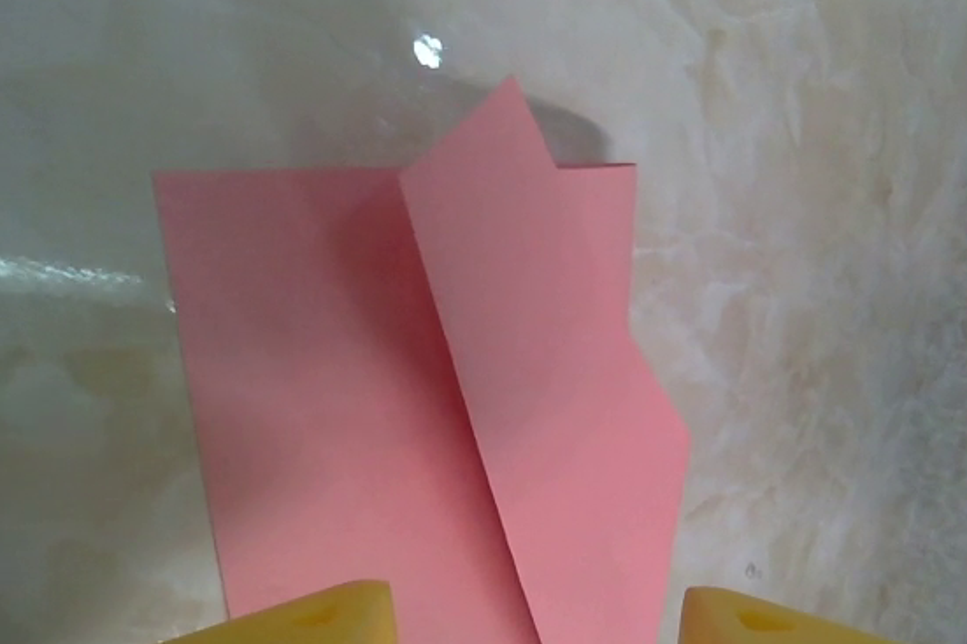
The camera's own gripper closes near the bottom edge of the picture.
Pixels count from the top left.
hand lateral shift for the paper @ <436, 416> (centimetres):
1.9 left
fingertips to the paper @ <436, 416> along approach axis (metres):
0.043
